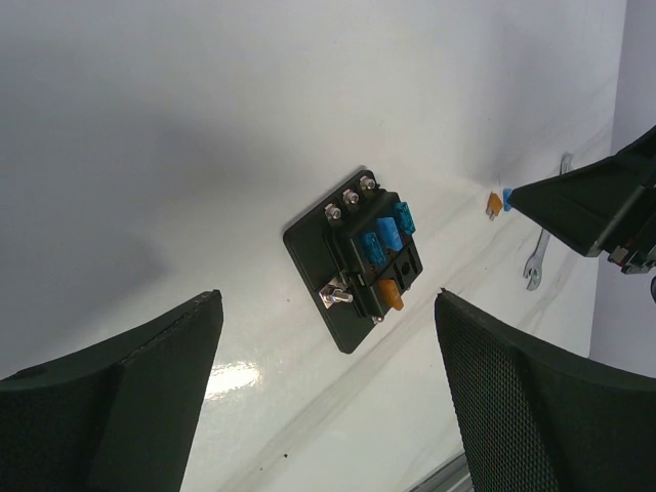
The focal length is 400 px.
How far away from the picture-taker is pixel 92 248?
0.456ft

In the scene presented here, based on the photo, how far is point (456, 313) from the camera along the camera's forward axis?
12.5 cm

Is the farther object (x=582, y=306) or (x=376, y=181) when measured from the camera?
(x=582, y=306)

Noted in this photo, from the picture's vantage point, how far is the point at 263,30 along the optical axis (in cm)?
17.9

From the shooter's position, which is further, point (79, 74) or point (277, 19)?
point (277, 19)

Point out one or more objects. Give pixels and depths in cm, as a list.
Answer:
- fuse box (359,257): 20.4 cm

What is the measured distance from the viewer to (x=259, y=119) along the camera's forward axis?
181 millimetres

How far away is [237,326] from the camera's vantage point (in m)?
0.181

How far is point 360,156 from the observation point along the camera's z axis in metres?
0.227

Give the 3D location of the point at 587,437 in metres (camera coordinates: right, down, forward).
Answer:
(0.040, 0.029, 0.061)

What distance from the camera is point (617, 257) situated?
24.3 centimetres

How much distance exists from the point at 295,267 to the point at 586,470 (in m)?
0.151

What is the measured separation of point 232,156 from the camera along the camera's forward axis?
0.567ft

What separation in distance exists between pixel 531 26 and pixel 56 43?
1.283ft

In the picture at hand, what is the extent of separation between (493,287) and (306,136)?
243 mm

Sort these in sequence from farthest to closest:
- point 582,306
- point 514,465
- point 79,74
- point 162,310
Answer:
point 582,306 → point 162,310 → point 79,74 → point 514,465

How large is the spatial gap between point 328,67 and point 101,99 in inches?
4.43

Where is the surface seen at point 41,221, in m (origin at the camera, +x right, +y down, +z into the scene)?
(-0.093, -0.008, 0.129)
